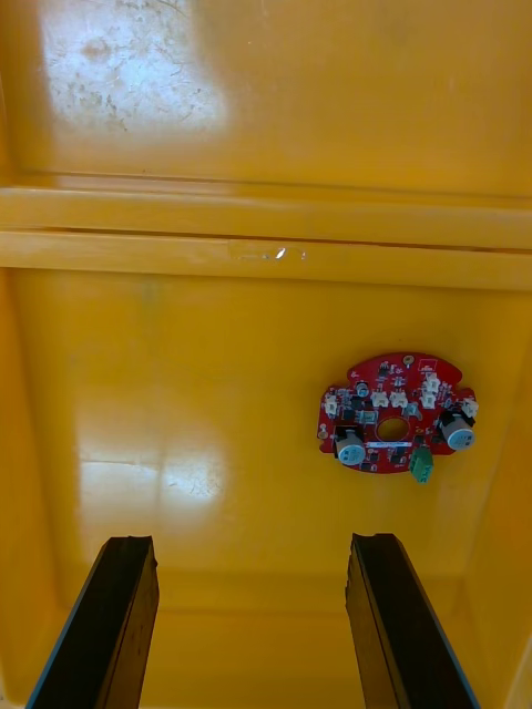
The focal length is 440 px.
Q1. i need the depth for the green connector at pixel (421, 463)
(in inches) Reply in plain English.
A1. The green connector at pixel (421, 463) appears at a camera distance of 10.5in.

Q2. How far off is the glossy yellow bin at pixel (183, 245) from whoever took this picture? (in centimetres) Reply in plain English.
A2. Seen from the camera, the glossy yellow bin at pixel (183, 245) lies at a depth of 17.2cm.

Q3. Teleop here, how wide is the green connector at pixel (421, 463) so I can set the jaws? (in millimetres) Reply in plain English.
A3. The green connector at pixel (421, 463) is roughly 13mm across.

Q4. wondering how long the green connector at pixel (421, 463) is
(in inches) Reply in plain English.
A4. The physical length of the green connector at pixel (421, 463) comes to roughly 0.8in.

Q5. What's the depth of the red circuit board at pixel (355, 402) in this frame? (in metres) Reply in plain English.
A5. Measured from the camera, the red circuit board at pixel (355, 402) is 0.254m away.

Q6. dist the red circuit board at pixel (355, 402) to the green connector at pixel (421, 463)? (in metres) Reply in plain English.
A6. The distance separating the red circuit board at pixel (355, 402) and the green connector at pixel (421, 463) is roughly 0.060m.

